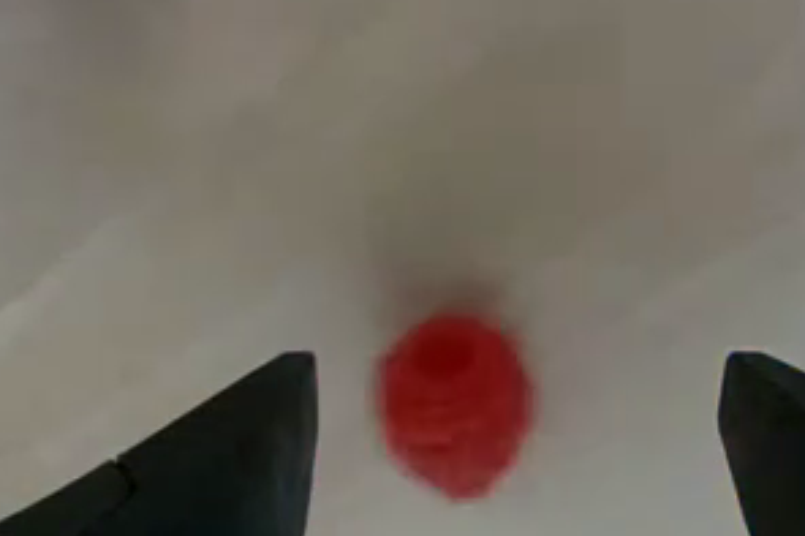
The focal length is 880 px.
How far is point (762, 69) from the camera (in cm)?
12.1
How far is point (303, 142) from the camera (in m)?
0.125
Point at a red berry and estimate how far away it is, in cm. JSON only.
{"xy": [452, 398], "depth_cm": 12.0}
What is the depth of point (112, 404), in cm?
14.0
